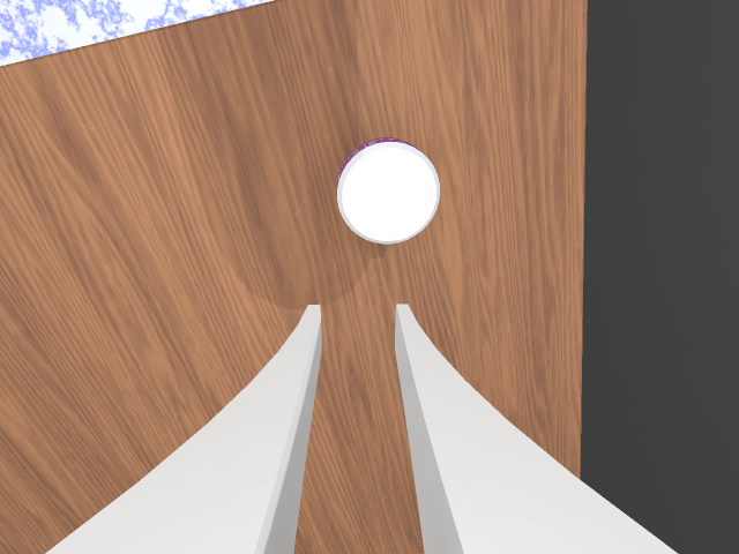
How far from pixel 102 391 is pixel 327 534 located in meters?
0.35

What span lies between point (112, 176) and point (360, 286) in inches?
9.27

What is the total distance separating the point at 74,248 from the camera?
379 millimetres

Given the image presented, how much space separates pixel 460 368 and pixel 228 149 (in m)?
0.32

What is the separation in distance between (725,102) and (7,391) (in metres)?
0.97

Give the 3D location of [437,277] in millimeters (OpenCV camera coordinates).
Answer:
(67, 1, 418)

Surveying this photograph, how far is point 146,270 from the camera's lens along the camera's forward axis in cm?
39.3

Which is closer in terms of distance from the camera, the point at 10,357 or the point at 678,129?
the point at 10,357

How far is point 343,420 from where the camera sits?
490 millimetres

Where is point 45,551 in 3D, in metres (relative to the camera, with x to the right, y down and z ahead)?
(-0.419, 0.355, 0.548)

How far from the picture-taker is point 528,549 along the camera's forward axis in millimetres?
48

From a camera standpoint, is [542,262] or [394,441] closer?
[542,262]

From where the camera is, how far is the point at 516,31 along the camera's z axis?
331 mm

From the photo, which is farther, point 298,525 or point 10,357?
point 298,525

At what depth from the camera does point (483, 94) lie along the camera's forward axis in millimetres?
349

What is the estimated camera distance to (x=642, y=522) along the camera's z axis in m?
1.11

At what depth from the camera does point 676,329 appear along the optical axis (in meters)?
0.81

